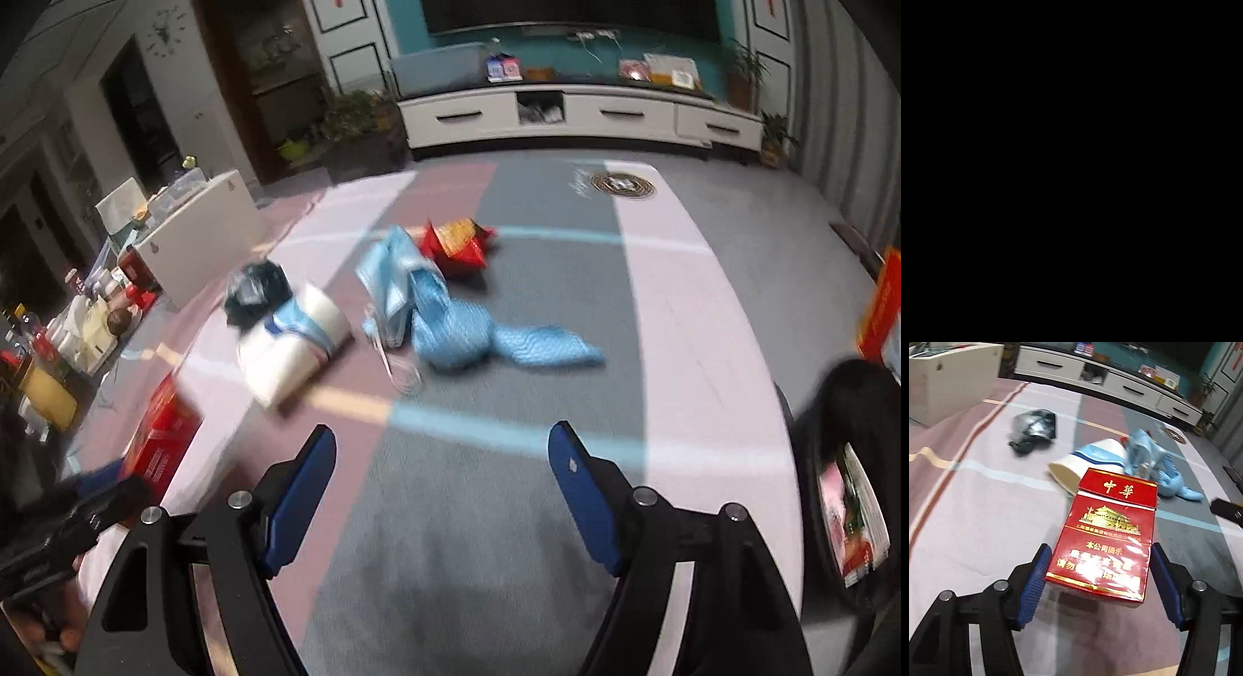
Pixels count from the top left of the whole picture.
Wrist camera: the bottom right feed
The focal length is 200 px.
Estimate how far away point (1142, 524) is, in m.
0.120
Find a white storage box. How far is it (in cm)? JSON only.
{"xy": [948, 382], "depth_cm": 20.9}
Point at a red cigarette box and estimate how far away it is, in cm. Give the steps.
Position in the image: (1108, 535)
Edge pixels: (1064, 525), (1151, 544)
Apparent size = √((1151 - 1064)² + (544 - 525)²) = 89 px
True size ≈ 5.3 cm
Distance = focal length · true size / apparent size = 200 · 5.3 / 89 = 11.9 cm
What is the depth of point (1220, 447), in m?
2.363
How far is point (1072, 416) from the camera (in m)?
0.392
